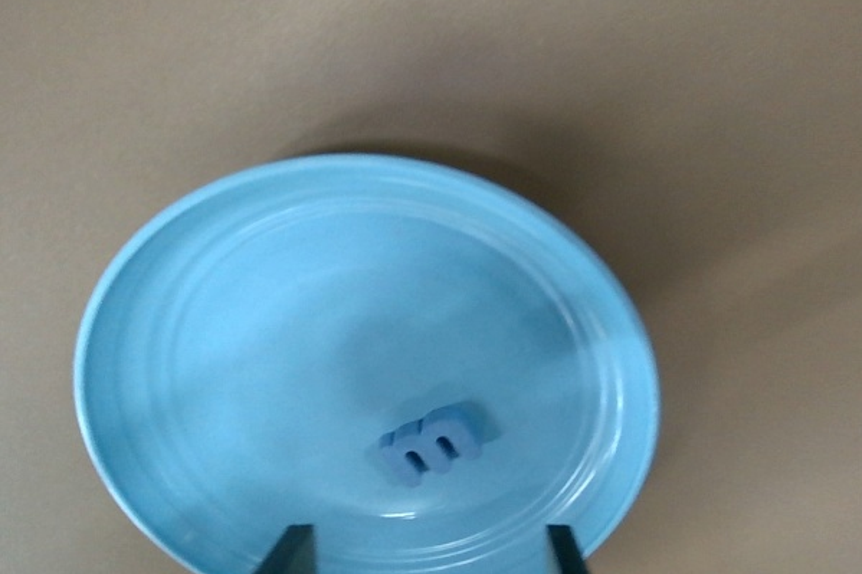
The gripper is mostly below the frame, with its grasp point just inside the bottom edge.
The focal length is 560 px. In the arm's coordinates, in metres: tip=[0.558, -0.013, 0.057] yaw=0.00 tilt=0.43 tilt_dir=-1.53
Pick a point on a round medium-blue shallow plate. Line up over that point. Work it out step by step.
Round medium-blue shallow plate: pixel (173, 261)
Spot straight below the gripper: (434, 436)
Gap right in the image ~ -0.076 m
Gap up in the image ~ 0.073 m
Image right, in the arm's axes = (cos(yaw), sin(yaw)) = (cos(0.00), sin(0.00)) = (1.000, 0.000)
Image up, in the arm's axes = (-sin(yaw), cos(yaw)) = (0.000, 1.000)
Move = gap right * image right + gap up * image up = -0.076 * (1.000, 0.000) + 0.073 * (0.000, 1.000) = (-0.076, 0.073) m
New position = tip + move = (0.558, -0.013) + (-0.076, 0.073) = (0.482, 0.060) m
Distance to move = sqrt((-0.076)**2 + 0.073**2) = 0.105 m
Lined up already (within 0.02 m)? 0.105 >= 0.02, so no
